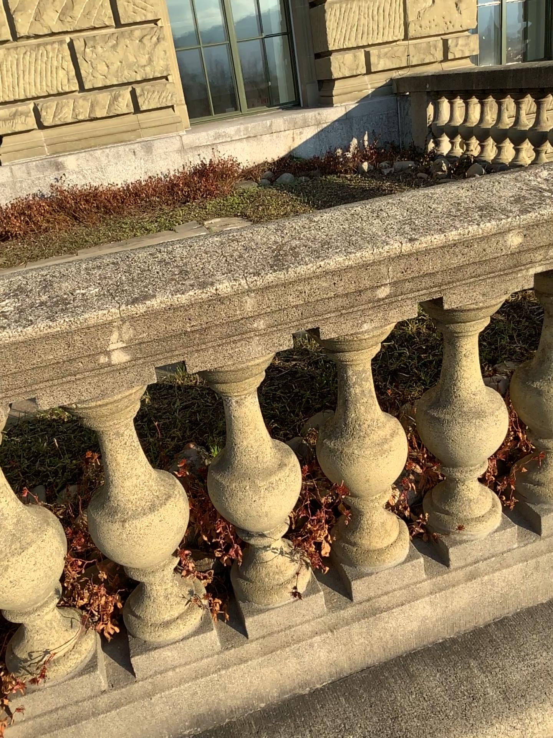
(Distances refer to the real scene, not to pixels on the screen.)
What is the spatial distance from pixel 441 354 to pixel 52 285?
818mm

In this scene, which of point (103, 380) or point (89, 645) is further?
point (89, 645)

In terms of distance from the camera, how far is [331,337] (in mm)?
1180

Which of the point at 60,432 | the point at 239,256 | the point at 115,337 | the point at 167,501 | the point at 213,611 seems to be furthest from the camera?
the point at 60,432

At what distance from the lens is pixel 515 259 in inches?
44.4

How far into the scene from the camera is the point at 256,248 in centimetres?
105

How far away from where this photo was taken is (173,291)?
3.09 ft

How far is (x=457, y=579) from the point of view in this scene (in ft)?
4.88

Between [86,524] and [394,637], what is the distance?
0.79 m

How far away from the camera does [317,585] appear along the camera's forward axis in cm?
143

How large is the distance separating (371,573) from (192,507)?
1.55ft

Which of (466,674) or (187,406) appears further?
(187,406)

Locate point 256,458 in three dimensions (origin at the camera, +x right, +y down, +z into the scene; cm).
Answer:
(-4, 20, 126)

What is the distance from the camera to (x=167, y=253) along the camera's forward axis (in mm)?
1060

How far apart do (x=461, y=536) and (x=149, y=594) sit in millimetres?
740

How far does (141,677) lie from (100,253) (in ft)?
2.98

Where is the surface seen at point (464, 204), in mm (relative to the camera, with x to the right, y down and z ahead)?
(346, -287, 1123)

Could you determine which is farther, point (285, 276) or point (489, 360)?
point (489, 360)

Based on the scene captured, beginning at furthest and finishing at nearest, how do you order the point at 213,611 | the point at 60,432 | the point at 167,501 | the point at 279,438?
the point at 60,432, the point at 279,438, the point at 213,611, the point at 167,501

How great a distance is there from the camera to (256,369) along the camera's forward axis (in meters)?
1.17

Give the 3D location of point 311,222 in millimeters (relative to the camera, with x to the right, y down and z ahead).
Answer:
(66, -256, 1127)

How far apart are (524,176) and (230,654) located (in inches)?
47.3

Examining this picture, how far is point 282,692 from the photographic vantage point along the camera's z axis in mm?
1440
